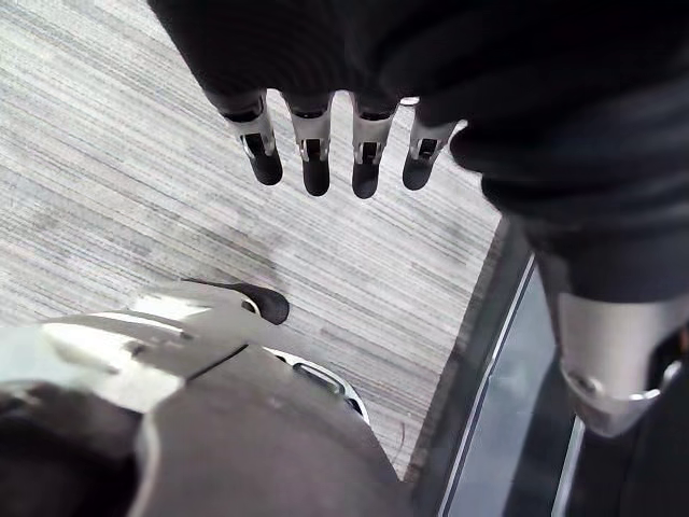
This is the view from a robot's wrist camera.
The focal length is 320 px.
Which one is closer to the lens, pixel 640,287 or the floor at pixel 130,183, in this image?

pixel 640,287

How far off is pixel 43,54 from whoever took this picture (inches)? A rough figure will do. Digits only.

20

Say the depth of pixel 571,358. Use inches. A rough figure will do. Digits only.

3

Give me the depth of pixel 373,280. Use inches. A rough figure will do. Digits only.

24

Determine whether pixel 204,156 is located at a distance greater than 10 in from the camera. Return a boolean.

True

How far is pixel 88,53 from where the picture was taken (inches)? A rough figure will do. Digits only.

21

